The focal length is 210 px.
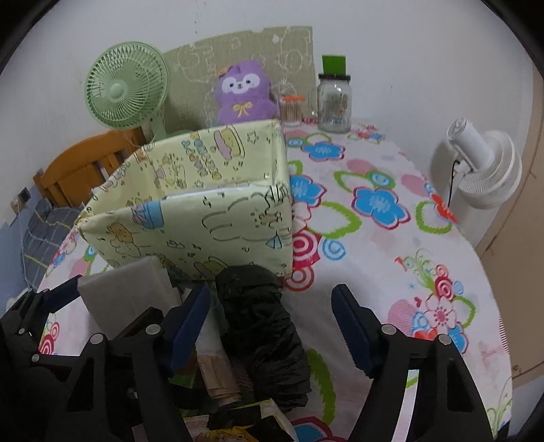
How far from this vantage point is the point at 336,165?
1.039ft

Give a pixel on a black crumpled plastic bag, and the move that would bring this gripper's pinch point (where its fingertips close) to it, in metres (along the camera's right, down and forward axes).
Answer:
(261,326), offset (-0.007, 0.027, 0.004)

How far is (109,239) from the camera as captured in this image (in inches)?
5.79

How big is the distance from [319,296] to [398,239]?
11.5 cm

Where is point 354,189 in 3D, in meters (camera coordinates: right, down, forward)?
(0.116, -0.059, 0.268)

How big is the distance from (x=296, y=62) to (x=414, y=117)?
15.51 inches

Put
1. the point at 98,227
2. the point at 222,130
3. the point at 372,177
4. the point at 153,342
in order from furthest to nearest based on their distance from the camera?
the point at 372,177 → the point at 222,130 → the point at 98,227 → the point at 153,342

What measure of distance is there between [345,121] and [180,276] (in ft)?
1.444

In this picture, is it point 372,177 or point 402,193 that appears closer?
point 402,193

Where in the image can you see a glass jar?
(335, 102)

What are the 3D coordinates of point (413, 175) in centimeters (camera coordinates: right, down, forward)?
(24.2, -9.7, 28.6)

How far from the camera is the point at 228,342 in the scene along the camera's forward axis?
14.0 cm

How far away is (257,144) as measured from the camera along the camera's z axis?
0.238 meters

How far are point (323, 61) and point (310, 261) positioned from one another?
16.42 inches

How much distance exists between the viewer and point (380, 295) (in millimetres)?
162

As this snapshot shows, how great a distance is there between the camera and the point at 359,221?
227 mm

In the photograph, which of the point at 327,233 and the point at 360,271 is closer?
the point at 360,271

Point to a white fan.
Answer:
(483,169)

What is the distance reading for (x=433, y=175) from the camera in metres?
0.596

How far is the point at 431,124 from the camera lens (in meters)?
0.463
